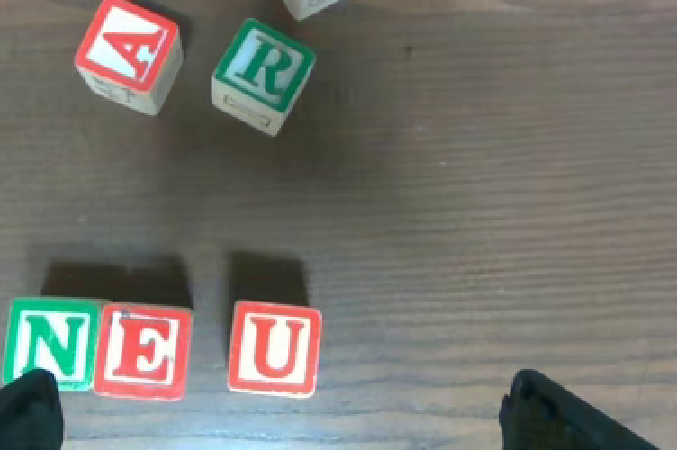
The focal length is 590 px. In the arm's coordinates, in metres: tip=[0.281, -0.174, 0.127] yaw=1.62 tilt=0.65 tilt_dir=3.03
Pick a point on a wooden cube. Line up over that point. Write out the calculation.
Wooden cube: pixel (276, 341)
Where the gripper would land: (236, 352)
Error right in the image ≈ 0.013 m
Error up in the image ≈ 0.003 m
Image right, in the arm's axes = (cos(yaw), sin(yaw)) = (cos(1.62), sin(1.62)) = (-0.049, 0.999)
Image up, in the arm's axes = (-sin(yaw), cos(yaw)) = (-0.999, -0.049)
Move = error right × image right + error up × image up = 0.013 × (-0.049, 0.999) + 0.003 × (-0.999, -0.049) = (-0.004, 0.013) m
New position = tip + move = (0.281, -0.174) + (-0.004, 0.013) = (0.277, -0.161) m
Distance to move = √((-0.004)² + 0.013²) = 0.014 m
Lined up already (within 0.02 m)? 0.014 < 0.02, so yes
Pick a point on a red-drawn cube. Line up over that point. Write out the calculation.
Red-drawn cube: pixel (148, 332)
Where the gripper would land: (236, 352)
Error right in the image ≈ -0.031 m
Error up in the image ≈ 0.007 m
Image right, in the arm's axes = (cos(yaw), sin(yaw)) = (cos(1.62), sin(1.62)) = (-0.049, 0.999)
Image up, in the arm's axes = (-sin(yaw), cos(yaw)) = (-0.999, -0.049)
Move = error right × image right + error up × image up = -0.031 × (-0.049, 0.999) + 0.007 × (-0.999, -0.049) = (-0.005, -0.031) m
New position = tip + move = (0.281, -0.174) + (-0.005, -0.031) = (0.276, -0.205) m
Distance to move = √((-0.005)² + (-0.031)²) = 0.031 m
Lined up already (within 0.02 m)? 0.031 ≥ 0.02, so no
